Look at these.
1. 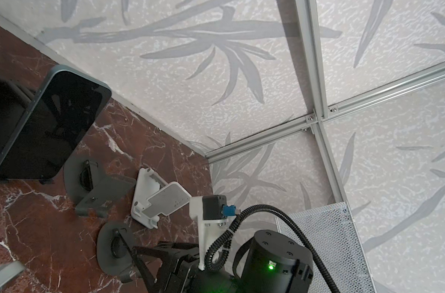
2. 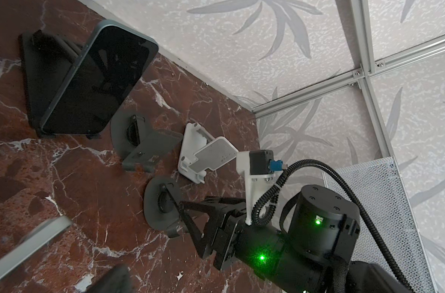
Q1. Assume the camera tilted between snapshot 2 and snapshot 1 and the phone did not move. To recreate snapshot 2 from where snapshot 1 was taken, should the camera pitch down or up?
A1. Down.

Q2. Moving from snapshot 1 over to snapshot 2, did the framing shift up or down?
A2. Down.

